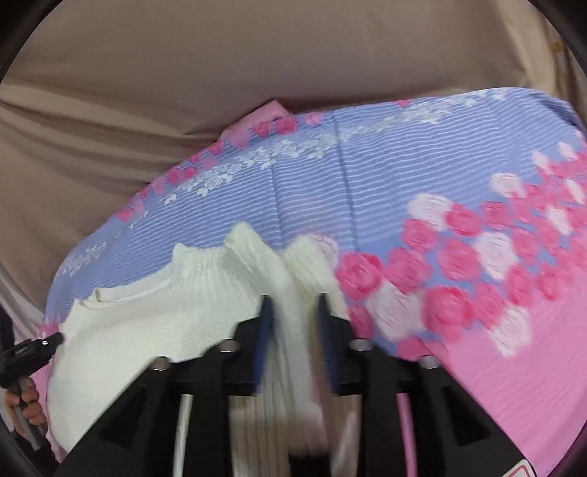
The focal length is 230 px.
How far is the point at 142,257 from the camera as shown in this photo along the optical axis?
243 millimetres

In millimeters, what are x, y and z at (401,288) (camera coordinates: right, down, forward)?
(67, 27, 131)

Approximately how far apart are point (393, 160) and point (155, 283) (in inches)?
10.37

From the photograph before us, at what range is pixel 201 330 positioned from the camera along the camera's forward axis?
164 mm

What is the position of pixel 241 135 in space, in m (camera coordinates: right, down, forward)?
(-0.086, -0.177, 0.320)

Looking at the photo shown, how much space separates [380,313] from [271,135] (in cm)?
27.8

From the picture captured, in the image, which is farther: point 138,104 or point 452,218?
point 138,104

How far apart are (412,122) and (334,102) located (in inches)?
5.04

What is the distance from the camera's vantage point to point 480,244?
12.1 centimetres

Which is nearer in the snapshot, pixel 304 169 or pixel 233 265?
pixel 233 265

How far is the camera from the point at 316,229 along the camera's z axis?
178 mm

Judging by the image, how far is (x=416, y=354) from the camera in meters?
0.106

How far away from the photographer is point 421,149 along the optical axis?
6.94 inches

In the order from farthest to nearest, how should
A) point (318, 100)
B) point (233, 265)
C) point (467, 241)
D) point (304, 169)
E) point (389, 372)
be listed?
point (318, 100), point (304, 169), point (233, 265), point (467, 241), point (389, 372)

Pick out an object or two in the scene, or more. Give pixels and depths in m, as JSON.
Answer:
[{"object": "plain beige curtain", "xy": [183, 92], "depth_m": 0.236}]

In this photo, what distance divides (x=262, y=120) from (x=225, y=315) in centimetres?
28.3

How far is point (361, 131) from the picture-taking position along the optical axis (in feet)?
0.737

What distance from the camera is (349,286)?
0.146 m
